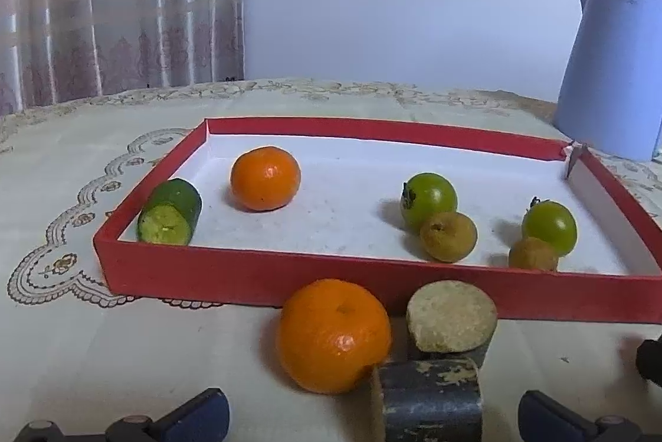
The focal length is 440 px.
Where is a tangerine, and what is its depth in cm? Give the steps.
Location: (333, 334)
Opposite edges: (287, 373), (373, 295)
Apparent size = √((373 - 287)² + (373 - 295)²) = 116 px
Real size ≈ 4.3 cm
Depth = focal length · real size / apparent size = 440 · 4.3 / 116 = 16.3 cm
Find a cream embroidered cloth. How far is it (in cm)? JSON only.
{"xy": [25, 334], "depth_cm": 17.0}
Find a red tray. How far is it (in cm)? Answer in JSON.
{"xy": [339, 227], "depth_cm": 26.3}
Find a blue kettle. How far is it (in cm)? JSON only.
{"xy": [618, 89], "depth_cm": 43.8}
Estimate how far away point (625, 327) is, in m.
0.215
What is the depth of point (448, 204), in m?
0.251
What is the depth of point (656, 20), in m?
0.375
